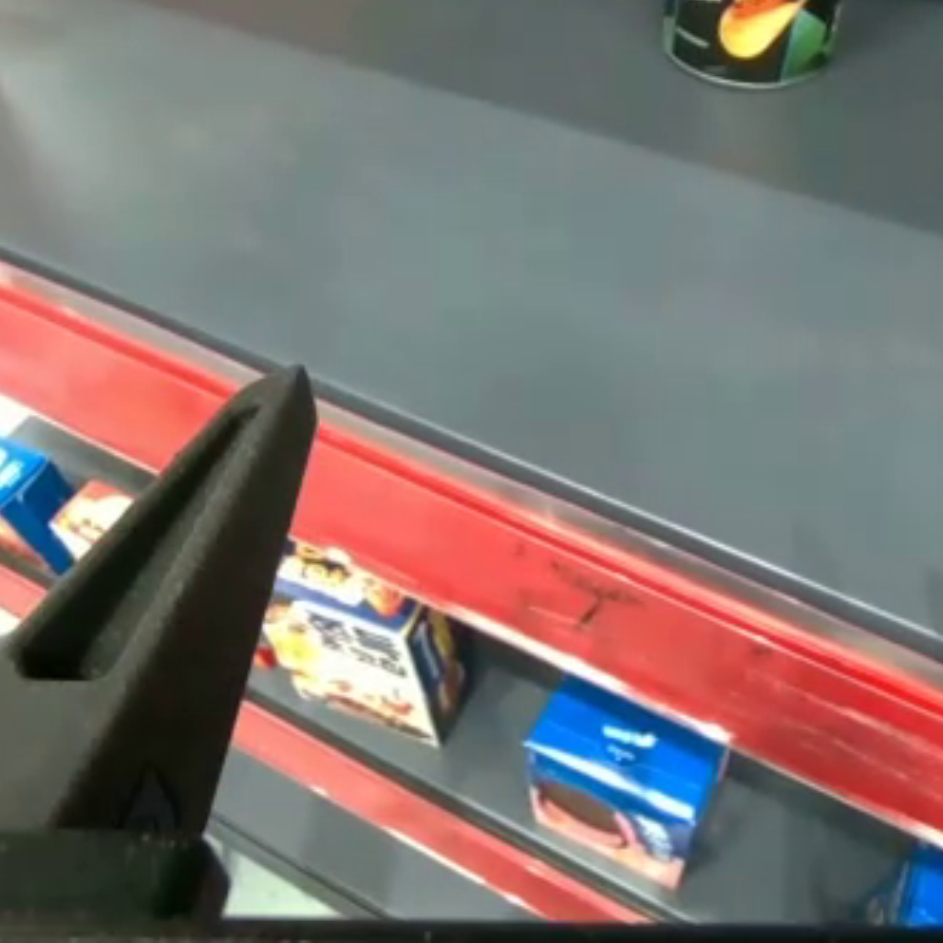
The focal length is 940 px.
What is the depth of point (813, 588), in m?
0.242
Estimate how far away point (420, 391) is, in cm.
27.0
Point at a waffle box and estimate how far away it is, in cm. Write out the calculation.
Pixel: (625, 773)
Edge pixels: (530, 735), (698, 819)
Size in the image = sqrt((698 - 530)^2 + (819 - 735)^2) = 188 px
Real size: about 9.3 cm
Distance = focal length * real size / size in the image = 940 * 9.3 / 188 = 46.5 cm
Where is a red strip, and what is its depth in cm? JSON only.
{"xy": [847, 725], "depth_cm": 25.1}
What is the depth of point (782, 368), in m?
0.286
